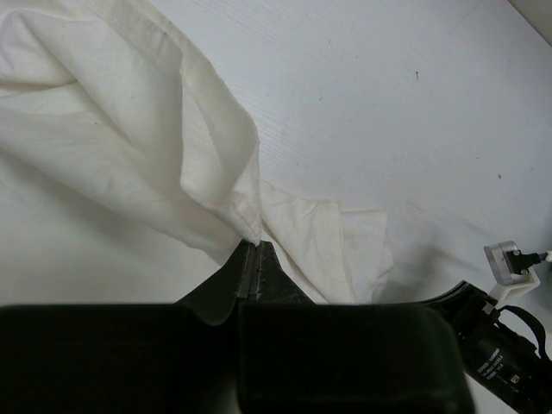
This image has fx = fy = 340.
Q: Is it the spot at (24, 13) or the spot at (535, 194) that's farther from the camera?
A: The spot at (535, 194).
Q: Is it the spot at (509, 85) or the spot at (91, 141) that's farther from the camera?
A: The spot at (509, 85).
Q: Is it the spot at (78, 31) or the spot at (528, 118) that's farther from the camera?
A: The spot at (528, 118).
Q: Distance of the spot at (342, 32) from camera < 520 millimetres? Yes or no?
A: Yes.
